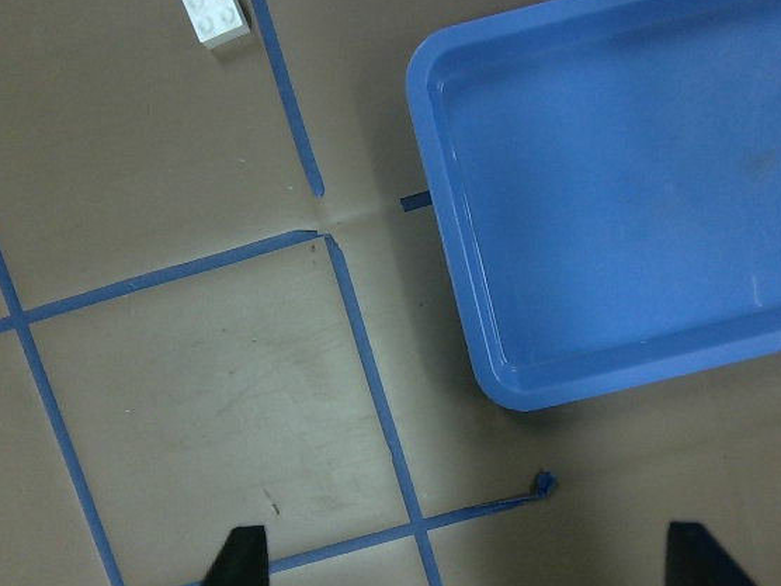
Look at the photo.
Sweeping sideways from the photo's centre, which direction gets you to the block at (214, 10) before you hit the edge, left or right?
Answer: left
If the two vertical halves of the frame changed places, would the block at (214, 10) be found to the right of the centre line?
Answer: yes
